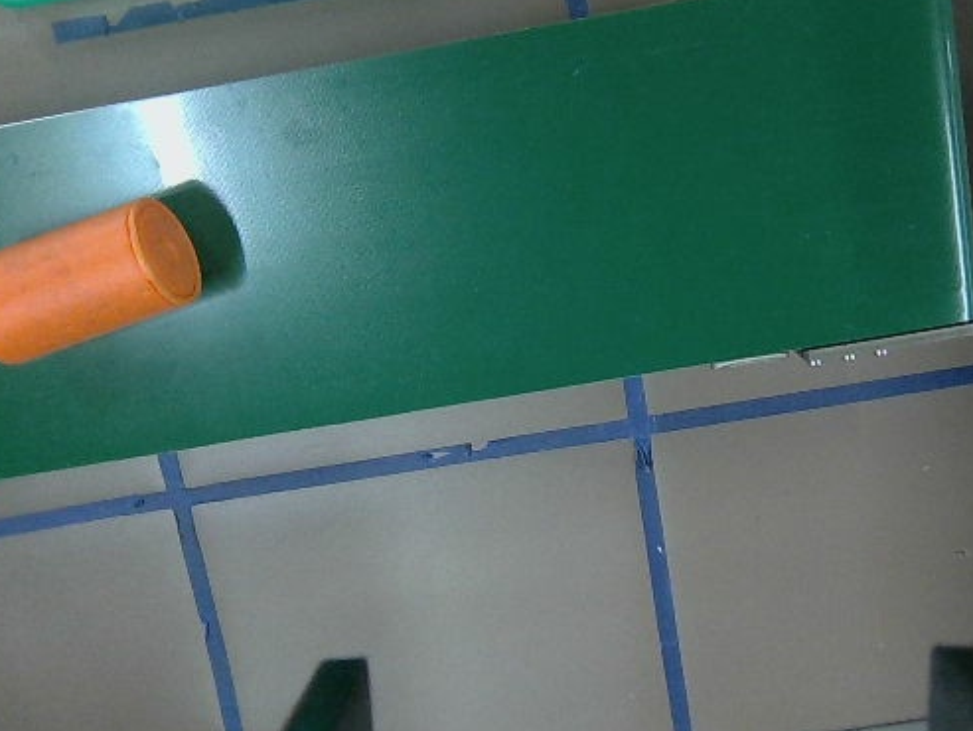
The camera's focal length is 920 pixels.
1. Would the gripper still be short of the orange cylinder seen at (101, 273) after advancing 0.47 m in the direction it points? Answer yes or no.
no
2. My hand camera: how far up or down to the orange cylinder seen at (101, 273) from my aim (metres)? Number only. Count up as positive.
+0.062
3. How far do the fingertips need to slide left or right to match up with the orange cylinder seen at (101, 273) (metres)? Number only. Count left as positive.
+0.200
